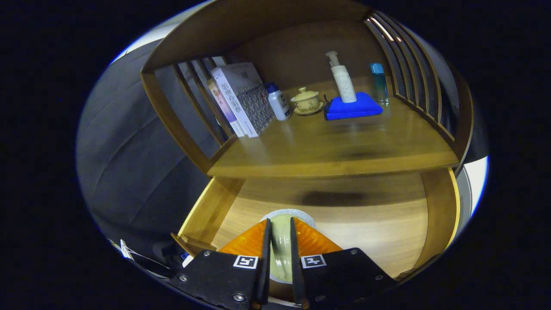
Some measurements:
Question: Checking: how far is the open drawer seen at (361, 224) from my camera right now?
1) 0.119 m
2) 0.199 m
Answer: 2) 0.199 m

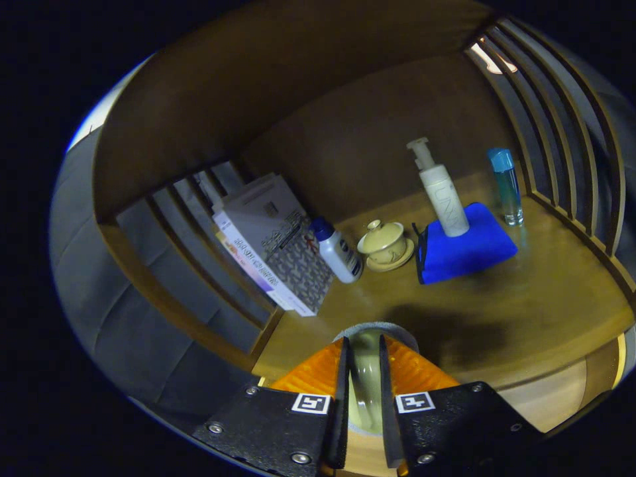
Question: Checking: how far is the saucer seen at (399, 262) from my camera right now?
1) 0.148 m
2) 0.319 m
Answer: 2) 0.319 m

